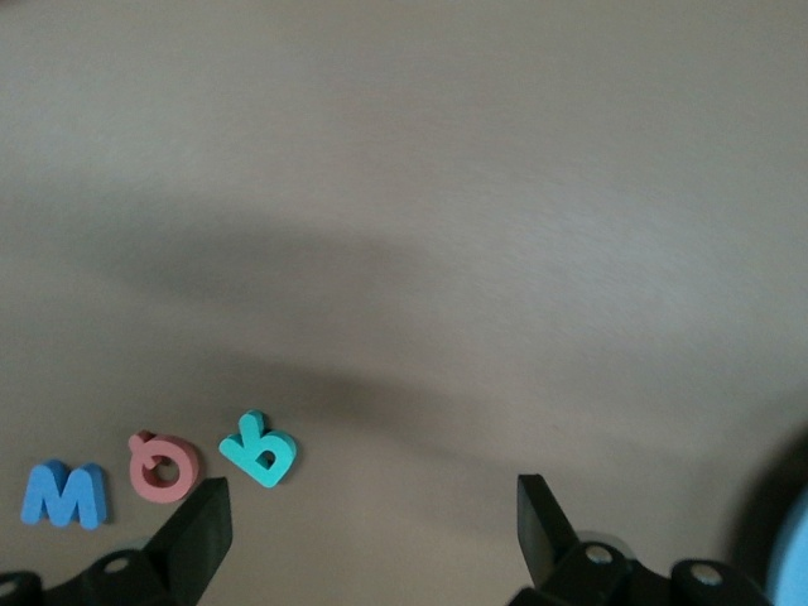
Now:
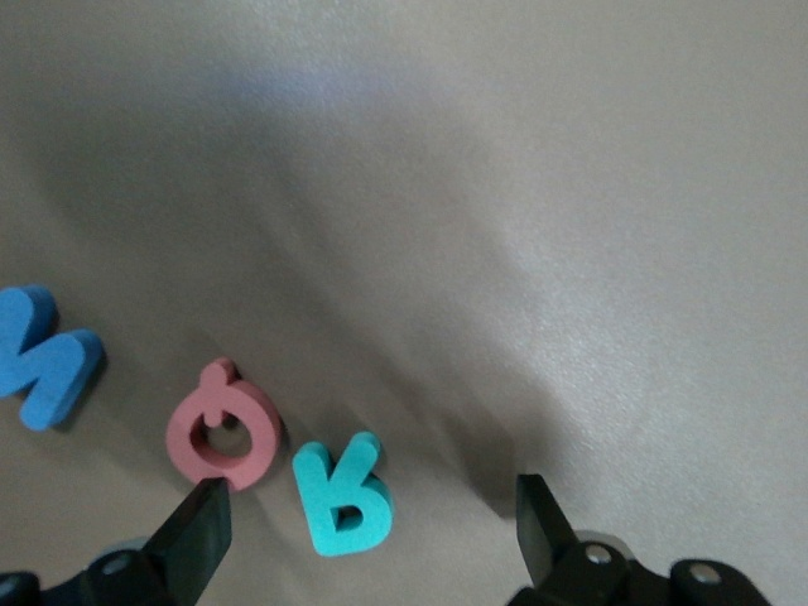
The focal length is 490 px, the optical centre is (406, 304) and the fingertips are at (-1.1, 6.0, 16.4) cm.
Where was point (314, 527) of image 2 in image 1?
[255, 475]
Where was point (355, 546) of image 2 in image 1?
[281, 470]
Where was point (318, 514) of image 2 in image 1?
[252, 467]
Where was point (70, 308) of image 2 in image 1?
[70, 458]
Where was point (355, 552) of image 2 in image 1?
[284, 473]
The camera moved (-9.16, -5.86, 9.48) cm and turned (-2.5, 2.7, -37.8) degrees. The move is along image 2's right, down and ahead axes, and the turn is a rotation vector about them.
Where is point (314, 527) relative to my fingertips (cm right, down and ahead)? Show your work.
Match in image 1: (255, 475)
Lens distortion: small
With the camera's turn undone = (255, 475) rotated by (2.5, -2.7, 37.8) degrees = (165, 320)
Disparity in y = 320 - 527 = -207 px
Pixels from centre = 320 - 304 = 16 px
Depth = (focal length * move down - pixels from centre * move ahead) / disparity = (490 * (-5.86) - 16 * 9.48) / (-207) = (-2871.4 - 151.68) / (-207) = -3023.08 / (-207) = 14.6 cm
Right of the camera = (x - centre x) * depth / focal length = (314 - 406) * 14.6 / 490 = -2.7 cm
Down from the camera = (y - centre y) * depth / focal length = (527 - 304) * 14.6 / 490 = 6.6 cm
Offset = (right, down, depth) - fingertips = (-2.7, 6.6, 14.6) - (-1.1, 6.0, 16.4) = (-1.6, 0.6, -1.8) cm
If I closed now, would that point be between the fingertips? yes
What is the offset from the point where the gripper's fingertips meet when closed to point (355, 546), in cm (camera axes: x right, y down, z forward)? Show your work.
Match in image 1: (281, 470)
Lens distortion: small
With the camera's turn undone = (281, 470) rotated by (2.5, -2.7, 37.8) degrees = (189, 332)
Disparity in y = 332 - 546 = -214 px
Pixels from centre = 332 - 304 = 28 px
Depth = (focal length * move down - pixels from centre * move ahead) / disparity = (490 * (-5.86) - 28 * 9.48) / (-214) = (-2871.4 - 265.44) / (-214) = -3136.84 / (-214) = 14.7 cm
Right of the camera = (x - centre x) * depth / focal length = (355 - 406) * 14.7 / 490 = -1.5 cm
Down from the camera = (y - centre y) * depth / focal length = (546 - 304) * 14.7 / 490 = 7.3 cm
Offset = (right, down, depth) - fingertips = (-1.5, 7.3, 14.7) - (-1.1, 6.0, 16.4) = (-0.4, 1.3, -1.7) cm
If I closed now, would that point be between the fingertips? maybe
